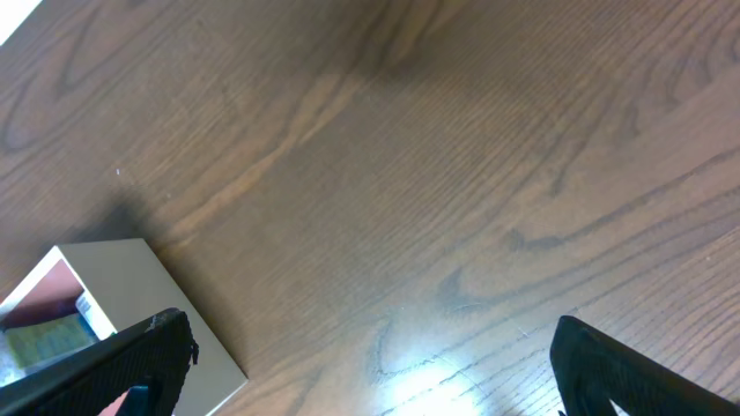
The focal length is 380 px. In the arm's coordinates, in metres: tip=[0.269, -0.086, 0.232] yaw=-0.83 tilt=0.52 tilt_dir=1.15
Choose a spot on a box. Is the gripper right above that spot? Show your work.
Box: at (111, 270)
Spot straight below the gripper: (429, 258)
Offset right in the picture ≈ -0.278 m
Offset up in the picture ≈ -0.013 m
Picture right, in the arm's axes = (cos(yaw), sin(yaw)) = (cos(-0.83), sin(-0.83)) = (0.675, -0.738)
Picture up, in the arm's axes = (-sin(yaw), cos(yaw)) = (0.738, 0.675)
Move = offset right × picture right + offset up × picture up = -0.278 × (0.675, -0.738) + (-0.013) × (0.738, 0.675) = (-0.197, 0.196) m
New position = tip + move = (0.269, -0.086) + (-0.197, 0.196) = (0.072, 0.110) m
Length of the move = √((-0.197)² + 0.196²) = 0.278 m
Lined up (within 0.02 m)? 0.278 ≥ 0.02, so no
